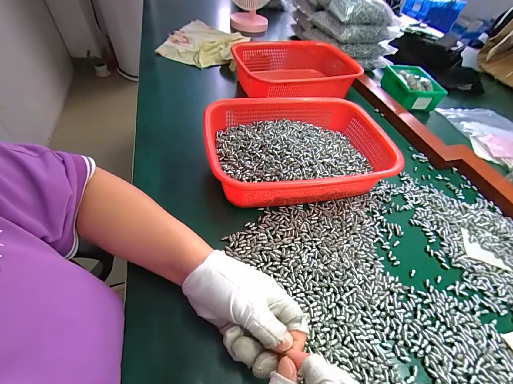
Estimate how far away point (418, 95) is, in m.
0.615
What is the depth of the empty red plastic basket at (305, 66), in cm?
61.9
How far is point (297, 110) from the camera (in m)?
0.364
